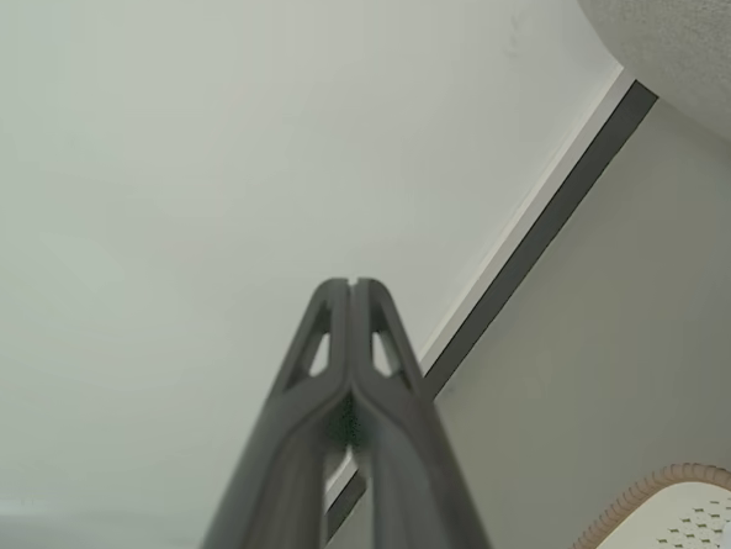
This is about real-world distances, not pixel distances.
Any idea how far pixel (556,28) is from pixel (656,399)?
Approx. 16.4 inches
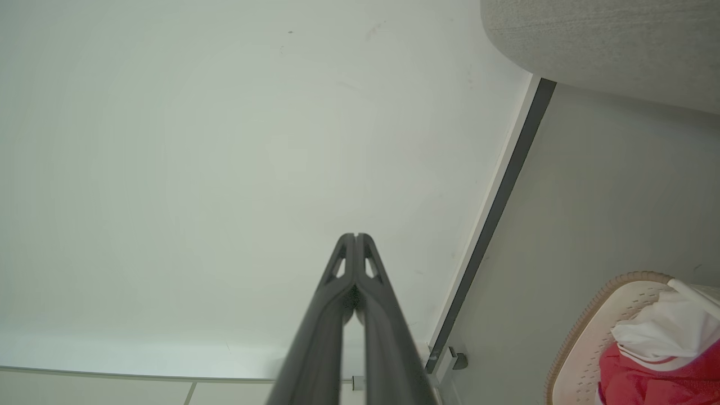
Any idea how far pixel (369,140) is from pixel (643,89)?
Approx. 19.7 inches
